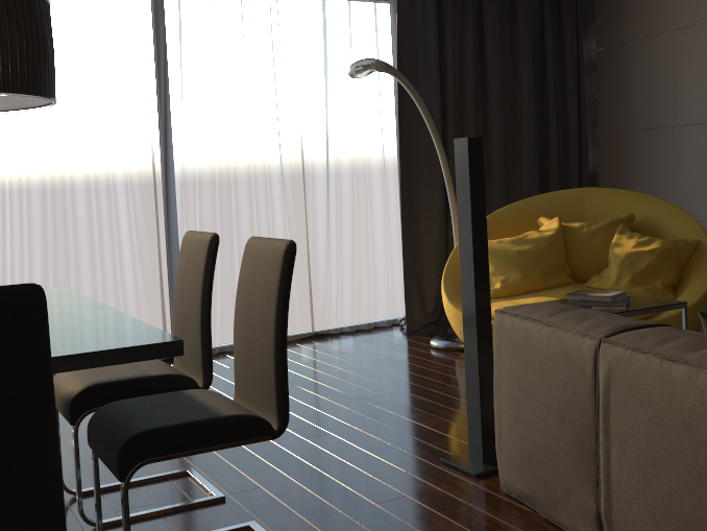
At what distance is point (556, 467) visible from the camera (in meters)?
2.78

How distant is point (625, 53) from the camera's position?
7.09 m

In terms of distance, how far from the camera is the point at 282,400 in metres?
2.70

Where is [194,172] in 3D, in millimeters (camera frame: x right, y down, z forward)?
(-1043, -612, 6036)

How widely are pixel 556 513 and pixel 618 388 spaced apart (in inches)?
23.6

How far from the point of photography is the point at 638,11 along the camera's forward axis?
22.5 ft

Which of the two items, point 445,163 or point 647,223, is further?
point 445,163

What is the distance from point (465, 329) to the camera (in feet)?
11.7

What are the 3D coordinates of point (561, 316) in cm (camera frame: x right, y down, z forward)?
(66, 16, 289)

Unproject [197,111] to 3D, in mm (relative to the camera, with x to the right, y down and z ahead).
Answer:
(-1035, -1027, 6086)

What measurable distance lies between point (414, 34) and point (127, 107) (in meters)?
2.13

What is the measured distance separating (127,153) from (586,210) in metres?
2.89

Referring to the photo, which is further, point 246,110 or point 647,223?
point 246,110

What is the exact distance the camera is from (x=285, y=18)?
634cm

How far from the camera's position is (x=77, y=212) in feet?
18.7

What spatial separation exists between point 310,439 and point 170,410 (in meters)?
1.45

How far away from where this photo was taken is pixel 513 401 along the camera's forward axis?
119 inches

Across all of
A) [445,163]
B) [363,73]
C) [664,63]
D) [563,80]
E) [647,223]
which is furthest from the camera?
[563,80]

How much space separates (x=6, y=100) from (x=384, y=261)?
4.35m

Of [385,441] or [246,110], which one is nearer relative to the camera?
[385,441]

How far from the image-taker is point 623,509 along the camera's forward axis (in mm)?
2458

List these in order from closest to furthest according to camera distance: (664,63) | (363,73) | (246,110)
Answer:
(363,73) → (246,110) → (664,63)

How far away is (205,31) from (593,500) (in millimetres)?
4362
